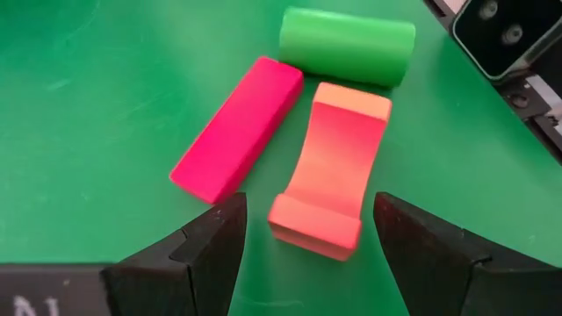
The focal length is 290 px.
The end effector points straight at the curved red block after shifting 0.8 centimeters to the right and 1.6 centimeters up.
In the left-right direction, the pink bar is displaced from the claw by 2.9 centimeters to the left.
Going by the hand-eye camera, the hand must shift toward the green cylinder up.
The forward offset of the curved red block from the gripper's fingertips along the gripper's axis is 0.5 centimeters.
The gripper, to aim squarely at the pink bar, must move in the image up.
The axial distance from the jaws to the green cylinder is 3.9 centimeters.
